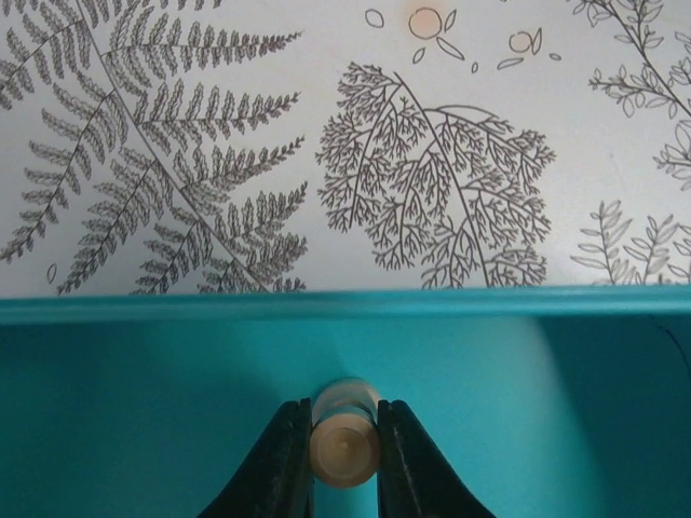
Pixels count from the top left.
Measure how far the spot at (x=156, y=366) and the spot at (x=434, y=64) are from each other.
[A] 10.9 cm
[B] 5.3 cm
[A] 10.9 cm

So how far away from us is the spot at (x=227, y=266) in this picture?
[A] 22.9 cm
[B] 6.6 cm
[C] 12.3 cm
[C] 12.3 cm

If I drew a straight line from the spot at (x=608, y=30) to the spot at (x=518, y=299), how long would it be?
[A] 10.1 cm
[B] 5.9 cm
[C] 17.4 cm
[A] 10.1 cm

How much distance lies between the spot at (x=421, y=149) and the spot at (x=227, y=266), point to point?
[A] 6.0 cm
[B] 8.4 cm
[A] 6.0 cm

